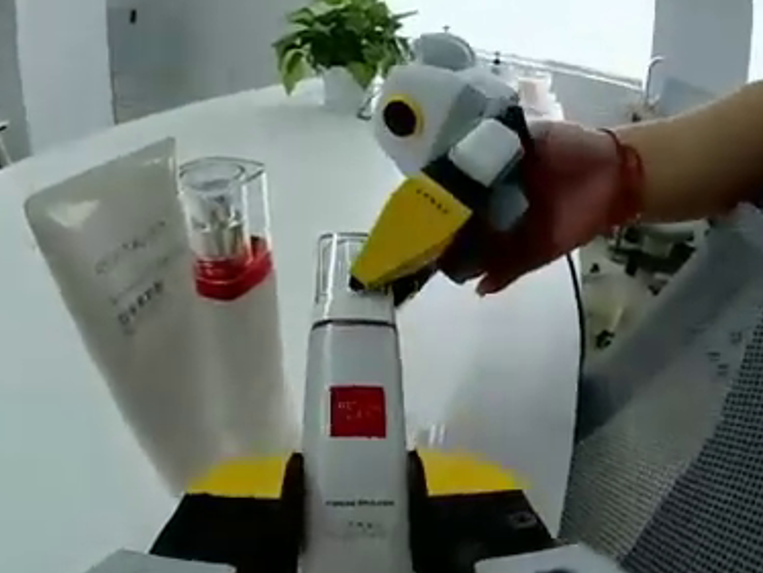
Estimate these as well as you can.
Looking at the picture, what's the actual width of the red square label, in centimetres?
1.4 centimeters

camera to the white tube distance pls
Use centimetres.
12.2 centimeters

What's the depth to the red collar, in centimetres?
17.0 centimeters

